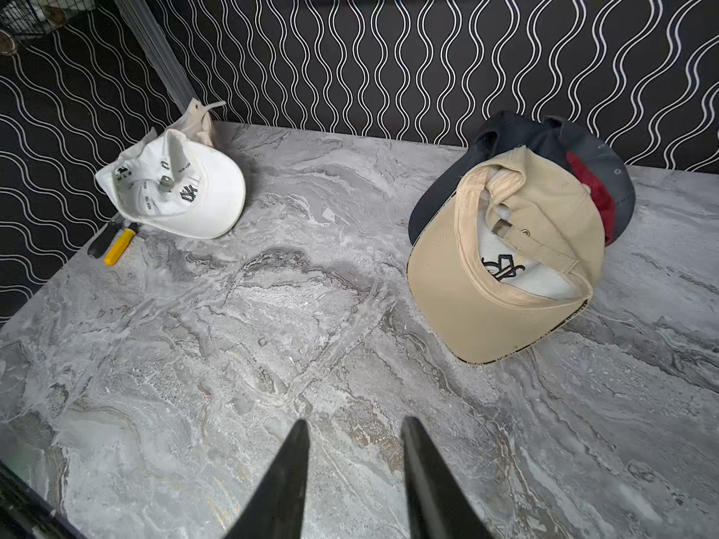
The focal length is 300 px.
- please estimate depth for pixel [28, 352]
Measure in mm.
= 481
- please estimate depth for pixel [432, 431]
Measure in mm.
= 339
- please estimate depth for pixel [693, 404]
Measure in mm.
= 318
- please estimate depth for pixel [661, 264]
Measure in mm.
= 405
